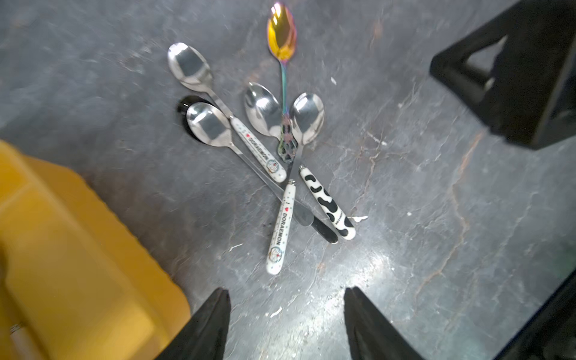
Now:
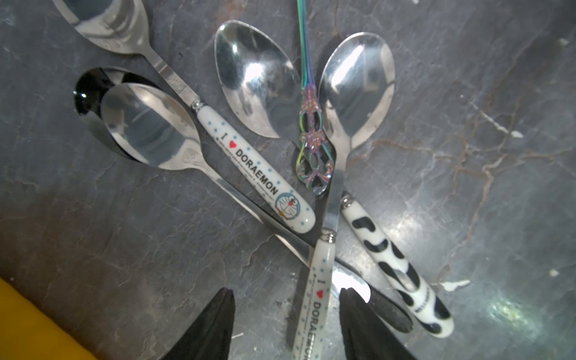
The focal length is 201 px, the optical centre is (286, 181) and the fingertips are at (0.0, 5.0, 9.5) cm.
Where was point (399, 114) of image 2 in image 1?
[329, 130]
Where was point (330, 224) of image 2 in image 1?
[293, 177]
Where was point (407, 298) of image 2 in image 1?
[331, 216]
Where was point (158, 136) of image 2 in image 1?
[212, 128]
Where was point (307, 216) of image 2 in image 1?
[282, 172]
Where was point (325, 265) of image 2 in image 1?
[290, 195]
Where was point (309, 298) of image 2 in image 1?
[281, 212]
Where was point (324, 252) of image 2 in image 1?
[289, 189]
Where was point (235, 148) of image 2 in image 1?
[248, 137]
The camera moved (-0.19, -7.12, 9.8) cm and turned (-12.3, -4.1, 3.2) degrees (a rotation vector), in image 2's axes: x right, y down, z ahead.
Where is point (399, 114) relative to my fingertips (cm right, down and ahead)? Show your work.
Same point in image 1: (329, 130)
Lens distortion: small
With the camera's turn undone = (329, 130) rotated by (12.3, 4.1, -3.2) degrees = (344, 76)
Disparity in x = 344 − 399 = -55 px
Pixels from centre = 344 − 286 = 58 px
Depth = (focal length × move right − pixels from centre × move ahead) / disparity = (201 × (-0.19) − 58 × 9.8) / (-55) = (-38.19 − 568.4) / (-55) = -606.59 / (-55) = 11.0 cm
Right of the camera ≈ 6.2 cm
Down from the camera ≈ -3.5 cm
From the fingertips = (right, down, depth) − fingertips = (6.2, -3.5, 11.0) − (0.0, 5.0, 9.5) = (6.2, -8.5, 1.5) cm
Between the fingers? no
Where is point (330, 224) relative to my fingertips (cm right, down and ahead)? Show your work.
Same point in image 1: (293, 177)
Lens distortion: small
With the camera's turn undone = (293, 177) rotated by (12.3, 4.1, -3.2) degrees = (306, 132)
Disparity in y = 132 − 224 = -92 px
Pixels from centre = 132 − 181 = -49 px
Depth = (focal length × move down − pixels from centre × move ahead) / disparity = (201 × (-7.12) − (-49) × 9.8) / (-92) = (-1431.12 − (-480.2)) / (-92) = -950.92 / (-92) = 10.3 cm
Right of the camera ≈ 2.2 cm
Down from the camera ≈ 2.0 cm
From the fingertips = (right, down, depth) − fingertips = (2.2, 2.0, 10.3) − (0.0, 5.0, 9.5) = (2.2, -3.0, 0.8) cm
Between the fingers? no
